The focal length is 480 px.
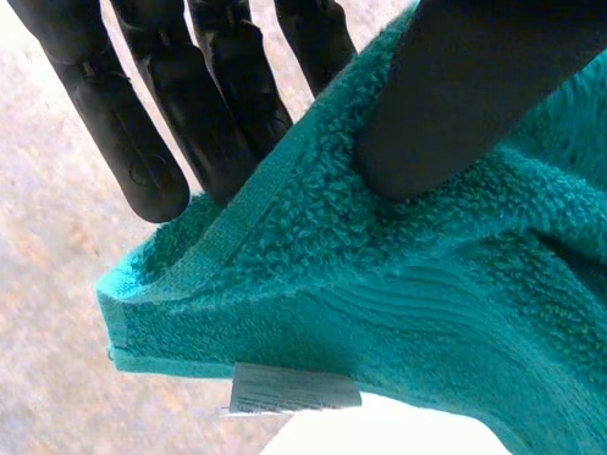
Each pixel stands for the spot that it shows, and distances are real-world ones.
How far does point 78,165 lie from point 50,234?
0.10 m

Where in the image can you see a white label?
(291, 388)

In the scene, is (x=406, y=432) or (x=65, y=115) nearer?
(x=406, y=432)

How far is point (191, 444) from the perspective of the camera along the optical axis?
68.3cm

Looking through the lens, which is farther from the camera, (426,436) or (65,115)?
(65,115)

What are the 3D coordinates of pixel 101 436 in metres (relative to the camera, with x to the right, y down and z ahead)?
(-0.275, 0.285, 0.648)

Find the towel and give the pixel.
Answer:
(442, 281)

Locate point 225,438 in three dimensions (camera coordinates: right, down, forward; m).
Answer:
(-0.114, 0.306, 0.697)

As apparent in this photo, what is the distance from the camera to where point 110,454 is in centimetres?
65.0

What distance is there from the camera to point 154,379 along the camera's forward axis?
2.201 ft

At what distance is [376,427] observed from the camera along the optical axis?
556 millimetres

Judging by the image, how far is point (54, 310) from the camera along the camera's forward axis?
637mm

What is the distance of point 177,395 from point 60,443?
16.1cm

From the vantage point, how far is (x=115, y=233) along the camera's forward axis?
667 mm

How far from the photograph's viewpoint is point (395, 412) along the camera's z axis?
1.818ft

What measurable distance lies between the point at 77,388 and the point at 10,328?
0.392 ft

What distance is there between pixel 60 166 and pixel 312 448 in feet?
1.67

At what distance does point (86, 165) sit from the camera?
659 mm
